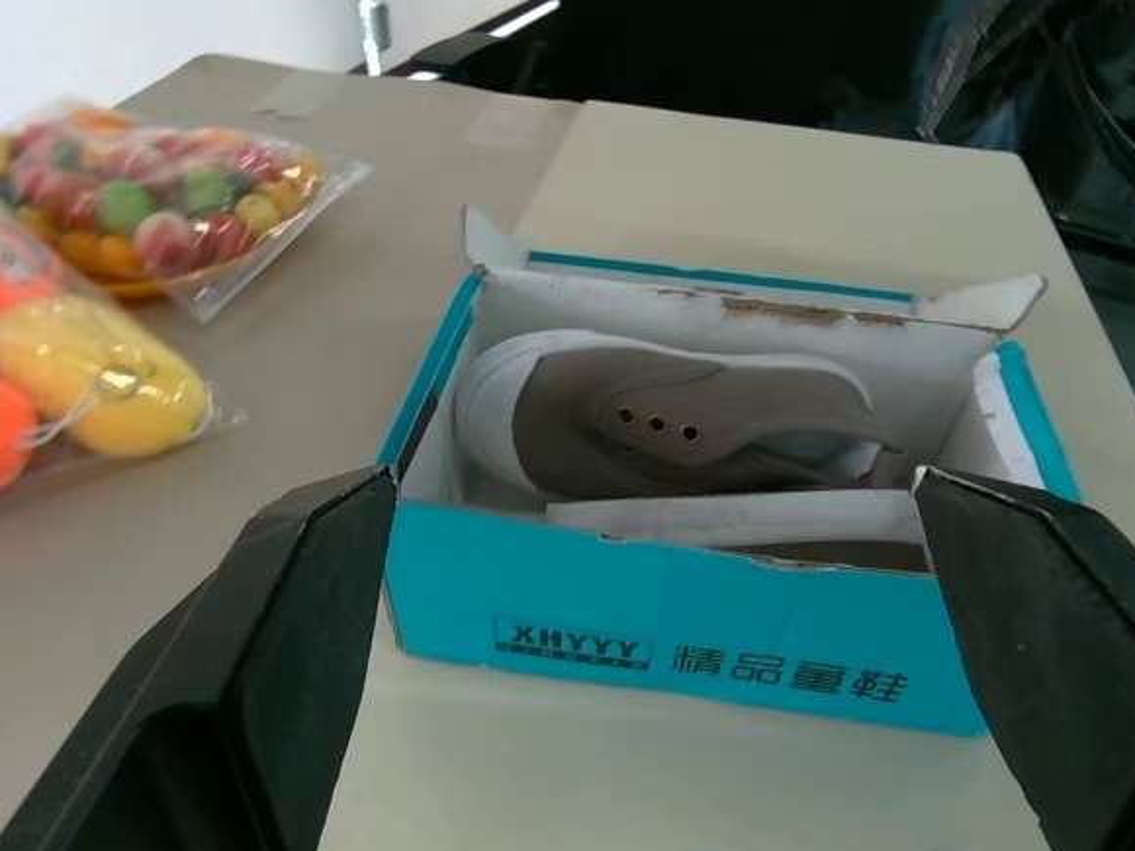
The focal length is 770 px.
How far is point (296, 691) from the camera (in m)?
0.070
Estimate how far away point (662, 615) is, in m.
0.223
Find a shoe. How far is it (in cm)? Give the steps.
Position in the image: (566, 413)
Edges: (454, 414), (871, 414)
Size in the image = 871 - 454 = 417 px
Actual size ≈ 14.4 cm
Distance = focal length × actual size / size in the image = 770 × 14.4 / 417 = 26.6 cm
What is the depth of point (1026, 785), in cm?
7.9
